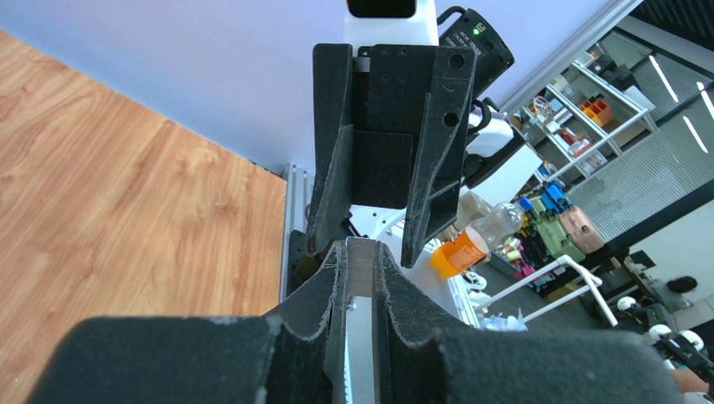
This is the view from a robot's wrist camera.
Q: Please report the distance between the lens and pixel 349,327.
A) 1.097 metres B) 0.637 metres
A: B)
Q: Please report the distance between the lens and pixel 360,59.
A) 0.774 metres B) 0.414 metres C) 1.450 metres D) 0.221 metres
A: D)
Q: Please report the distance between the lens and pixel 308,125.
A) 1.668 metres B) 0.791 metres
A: B)
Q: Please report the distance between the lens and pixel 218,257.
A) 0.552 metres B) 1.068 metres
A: A)
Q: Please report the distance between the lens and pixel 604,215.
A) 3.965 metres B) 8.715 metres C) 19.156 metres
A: A)
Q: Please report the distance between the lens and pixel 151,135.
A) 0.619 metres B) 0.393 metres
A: A)
